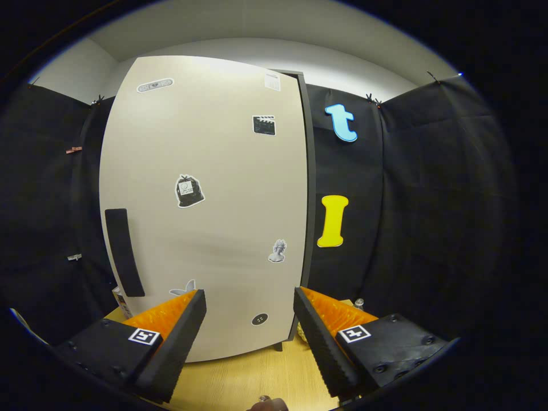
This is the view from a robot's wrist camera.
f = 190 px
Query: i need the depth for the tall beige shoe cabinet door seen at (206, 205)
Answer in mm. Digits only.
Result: 249
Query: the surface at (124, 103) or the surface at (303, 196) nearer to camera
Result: surface at (124, 103)
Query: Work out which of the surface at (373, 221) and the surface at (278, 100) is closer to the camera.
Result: surface at (278, 100)
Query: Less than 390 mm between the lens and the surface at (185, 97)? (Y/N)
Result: Y
